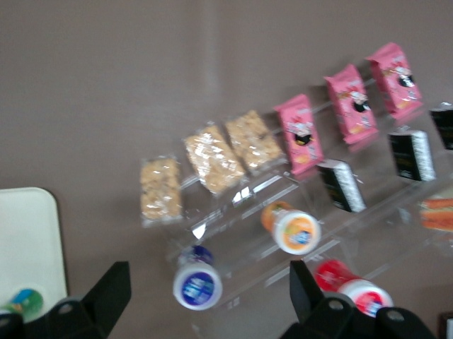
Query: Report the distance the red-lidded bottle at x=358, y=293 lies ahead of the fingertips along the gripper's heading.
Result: Looks like 5.1 inches.
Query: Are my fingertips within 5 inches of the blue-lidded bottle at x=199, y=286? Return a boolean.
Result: False
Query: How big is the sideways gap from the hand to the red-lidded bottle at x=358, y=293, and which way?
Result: Estimate: 5.9 inches right.
